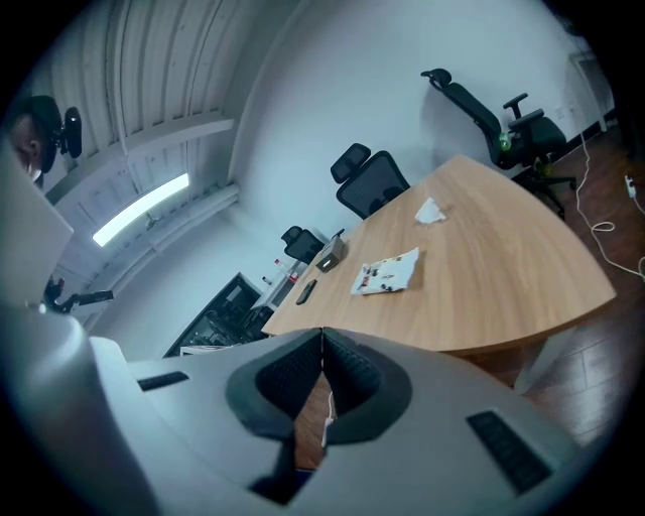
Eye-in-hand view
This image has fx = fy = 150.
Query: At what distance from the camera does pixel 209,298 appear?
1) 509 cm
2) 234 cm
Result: 2
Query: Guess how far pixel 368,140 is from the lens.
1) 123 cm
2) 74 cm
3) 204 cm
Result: 1
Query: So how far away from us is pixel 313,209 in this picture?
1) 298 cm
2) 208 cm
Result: 2
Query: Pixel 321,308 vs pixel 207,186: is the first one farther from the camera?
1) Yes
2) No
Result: 2
